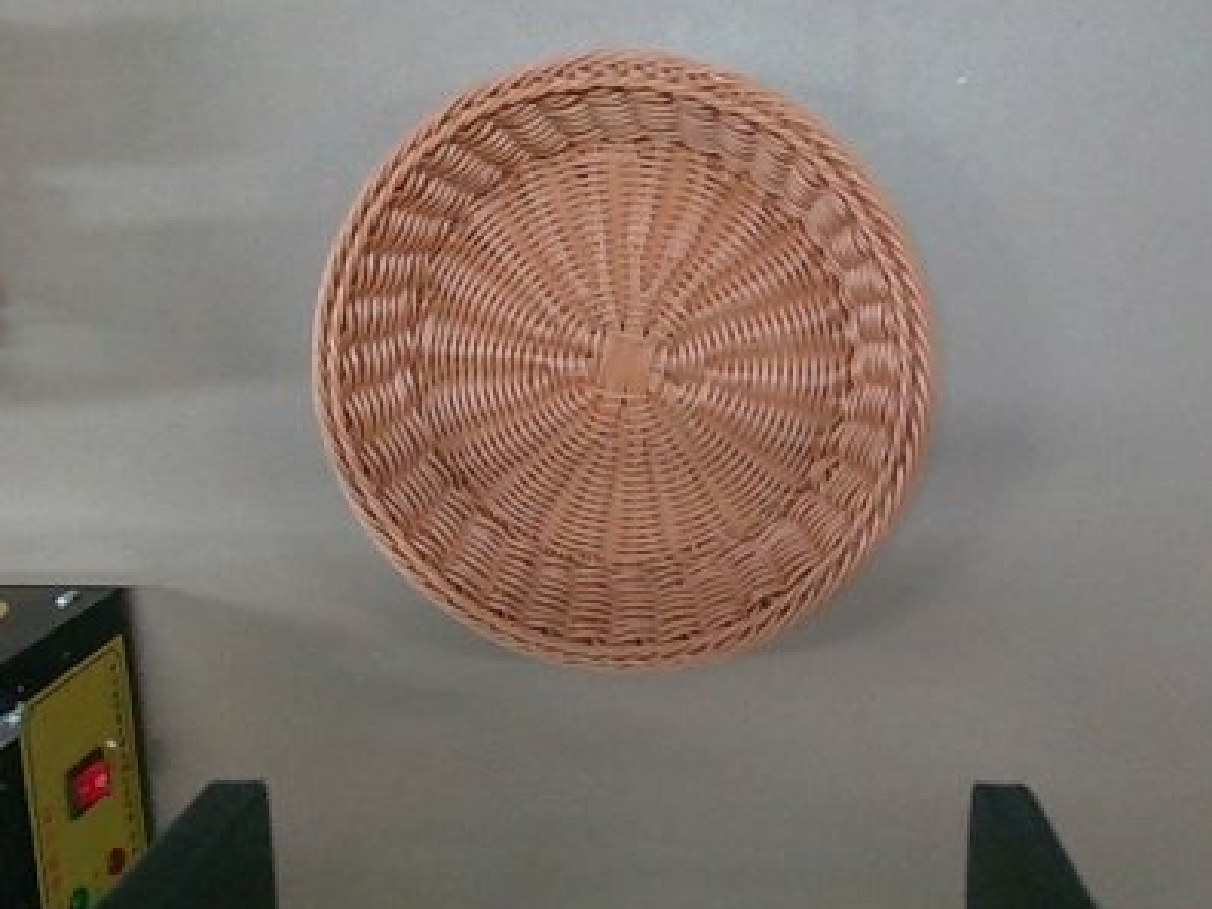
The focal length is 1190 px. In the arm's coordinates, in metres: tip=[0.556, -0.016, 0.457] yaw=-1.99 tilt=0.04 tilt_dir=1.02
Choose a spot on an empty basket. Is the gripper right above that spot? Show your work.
Empty basket: pixel (625, 356)
Spot straight below the gripper: (723, 386)
Offset right in the picture: about -0.049 m
Offset up in the picture: about 0.015 m
Picture right, in the arm's axes = (cos(yaw), sin(yaw)) = (cos(-1.99), sin(-1.99)) = (-0.407, -0.913)
Picture up, in the arm's axes = (-sin(yaw), cos(yaw)) = (0.913, -0.407)
Move = offset right * picture right + offset up * picture up = -0.049 * (-0.407, -0.913) + 0.015 * (0.913, -0.407) = (0.034, 0.039) m
Goal = tip + move = (0.556, -0.016) + (0.034, 0.039) = (0.590, 0.023) m
Distance to move = sqrt(0.034^2 + 0.039^2) = 0.052 m
Lined up (within 0.02 m)? 0.052 >= 0.02, so no
